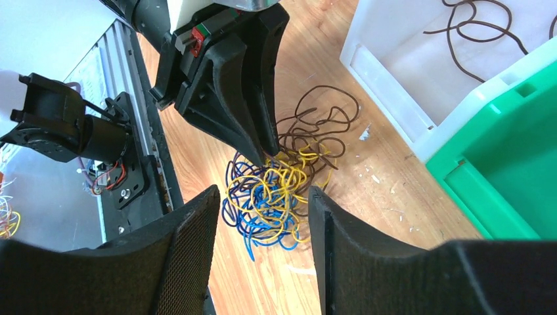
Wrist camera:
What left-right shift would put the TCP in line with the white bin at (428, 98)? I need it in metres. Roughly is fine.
About 0.14m to the right, I think.

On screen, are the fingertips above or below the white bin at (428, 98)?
In the image, the fingertips are below the white bin at (428, 98).

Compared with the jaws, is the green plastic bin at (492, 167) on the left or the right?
Right for the green plastic bin at (492, 167).

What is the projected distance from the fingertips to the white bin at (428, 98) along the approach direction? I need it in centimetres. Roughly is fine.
Looks like 11cm.

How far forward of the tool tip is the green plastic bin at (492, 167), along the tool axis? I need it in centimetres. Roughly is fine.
4cm along the approach axis.

